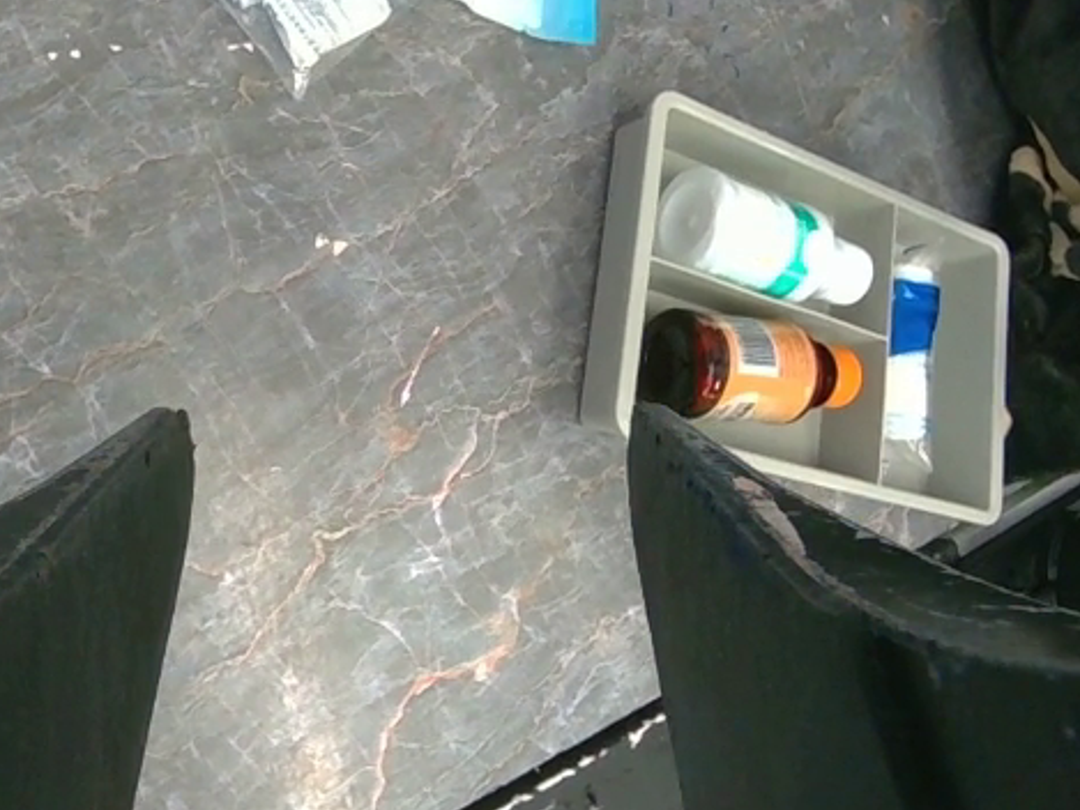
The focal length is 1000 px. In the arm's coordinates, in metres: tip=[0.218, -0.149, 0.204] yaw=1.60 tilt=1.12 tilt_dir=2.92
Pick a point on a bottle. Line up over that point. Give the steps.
Bottle: at (738, 235)
Where the gripper would land: (131, 449)
Offset right in the image ~ 0.225 m
Offset up in the image ~ 0.084 m
Image right, in the arm's axes = (cos(yaw), sin(yaw)) = (cos(1.60), sin(1.60)) = (-0.029, 1.000)
Image up, in the arm's axes = (-sin(yaw), cos(yaw)) = (-1.000, -0.029)
Move = offset right * image right + offset up * image up = 0.225 * (-0.029, 1.000) + 0.084 * (-1.000, -0.029) = (-0.091, 0.223) m
New position = tip + move = (0.218, -0.149) + (-0.091, 0.223) = (0.127, 0.074) m
Length of the move = sqrt((-0.091)**2 + 0.223**2) = 0.241 m
Lined up to begin with (within 0.02 m)? 0.241 >= 0.02, so no
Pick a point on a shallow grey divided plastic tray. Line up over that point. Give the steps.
Shallow grey divided plastic tray: at (678, 139)
Where the gripper would land: (131, 449)
Offset right in the image ~ 0.217 m
Offset up in the image ~ 0.131 m
Image right, in the arm's axes = (cos(yaw), sin(yaw)) = (cos(1.60), sin(1.60)) = (-0.029, 1.000)
Image up, in the arm's axes = (-sin(yaw), cos(yaw)) = (-1.000, -0.029)
Move = offset right * image right + offset up * image up = 0.217 * (-0.029, 1.000) + 0.131 * (-1.000, -0.029) = (-0.137, 0.213) m
New position = tip + move = (0.218, -0.149) + (-0.137, 0.213) = (0.081, 0.064) m
Length of the move = sqrt((-0.137)**2 + 0.213**2) = 0.253 m
Lined up to begin with (within 0.02 m)? 0.253 >= 0.02, so no
